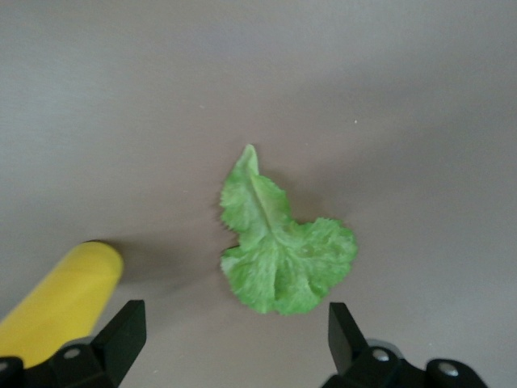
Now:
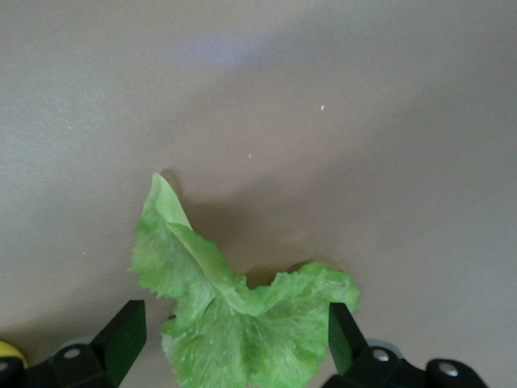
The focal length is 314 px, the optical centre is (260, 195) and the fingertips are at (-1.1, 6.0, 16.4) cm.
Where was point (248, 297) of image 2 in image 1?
[295, 232]
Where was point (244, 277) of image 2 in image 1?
[293, 220]
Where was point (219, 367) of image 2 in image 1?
[261, 283]
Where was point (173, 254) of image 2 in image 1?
[246, 200]
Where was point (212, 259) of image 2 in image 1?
[278, 203]
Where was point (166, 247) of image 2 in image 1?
[242, 195]
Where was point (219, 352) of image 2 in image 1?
[263, 273]
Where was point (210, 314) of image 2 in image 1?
[260, 246]
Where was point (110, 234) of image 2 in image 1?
[206, 181]
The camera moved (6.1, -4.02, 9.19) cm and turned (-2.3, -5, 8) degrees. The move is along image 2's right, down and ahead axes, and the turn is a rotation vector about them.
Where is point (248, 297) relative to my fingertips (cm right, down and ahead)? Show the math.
In image 1: (295, 232)
Lens distortion: small
Without the rotation = (295, 232) rotated by (2.3, 5, -8) degrees = (327, 213)
Disparity in y = 213 - 297 = -84 px
Pixels from centre = 213 - 195 = 18 px
Depth = (focal length · move down - pixels from centre · move ahead) / disparity = (314 · (-4.02) - 18 · 9.19) / (-84) = (-1262.28 - 165.42) / (-84) = -1427.7 / (-84) = 17.0 cm
Right of the camera = (x - centre x) · depth / focal length = (248 - 260) · 17.0 / 314 = -0.6 cm
Down from the camera = (y - centre y) · depth / focal length = (297 - 195) · 17.0 / 314 = 5.5 cm
Offset = (right, down, depth) - fingertips = (-0.6, 5.5, 17.0) - (-1.1, 6.0, 16.4) = (0.5, -0.5, 0.6) cm
Would closing now pinch that exact spot? maybe
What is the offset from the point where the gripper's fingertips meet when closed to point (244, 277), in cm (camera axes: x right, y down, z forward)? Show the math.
In image 1: (293, 220)
Lens distortion: small
Without the rotation = (293, 220) rotated by (2.3, 5, -8) degrees = (323, 201)
Disparity in x = 323 - 244 = 79 px
Pixels from centre = 323 - 260 = 63 px
Depth = (focal length · move right - pixels from centre · move ahead) / disparity = (314 · 6.1 - 63 · 9.19) / 79 = (1915.4 - 578.97) / 79 = 1336.43 / 79 = 16.9 cm
Right of the camera = (x - centre x) · depth / focal length = (244 - 260) · 16.9 / 314 = -0.9 cm
Down from the camera = (y - centre y) · depth / focal length = (277 - 195) · 16.9 / 314 = 4.4 cm
Offset = (right, down, depth) - fingertips = (-0.9, 4.4, 16.9) - (-1.1, 6.0, 16.4) = (0.2, -1.6, 0.5) cm
Would closing now pinch that exact spot? maybe
